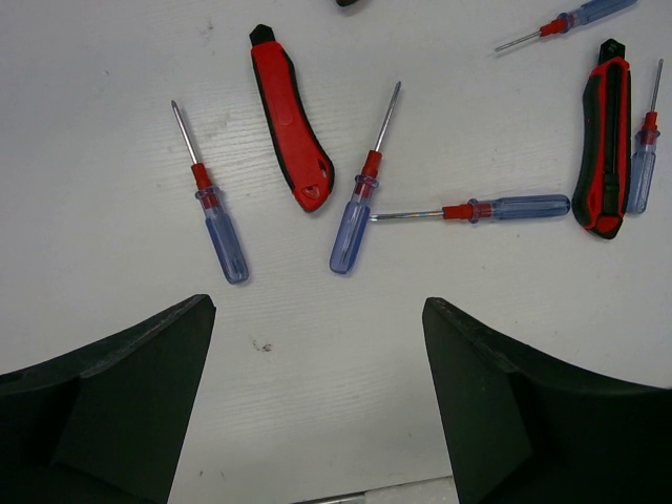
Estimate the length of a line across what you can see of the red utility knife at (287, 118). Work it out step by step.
Physical span ≈ 15.4 cm
Endpoints: (253, 31), (321, 203)
Apparent span = √((321 - 253)² + (203 - 31)²) = 185 px
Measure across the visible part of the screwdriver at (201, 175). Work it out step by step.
Physical span ≈ 15.8 cm
Endpoints: (174, 101), (240, 281)
Apparent span = √((240 - 174)² + (281 - 101)²) = 192 px
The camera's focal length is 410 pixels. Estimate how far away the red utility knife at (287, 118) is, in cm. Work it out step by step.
Distance = focal length · physical span / apparent span = 410 · 15.4 / 185 = 34.1 cm
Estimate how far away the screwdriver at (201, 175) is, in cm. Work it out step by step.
Distance = focal length · physical span / apparent span = 410 · 15.8 / 192 = 33.7 cm
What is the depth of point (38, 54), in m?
0.339
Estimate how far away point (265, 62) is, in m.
0.323
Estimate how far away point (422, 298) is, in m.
0.344
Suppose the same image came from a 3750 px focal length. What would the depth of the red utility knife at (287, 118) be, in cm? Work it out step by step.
Distance = focal length · physical span / apparent span = 3750 · 15.4 / 185 = 312.2 cm
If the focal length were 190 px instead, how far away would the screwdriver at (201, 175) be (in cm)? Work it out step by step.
Distance = focal length · physical span / apparent span = 190 · 15.8 / 192 = 15.6 cm
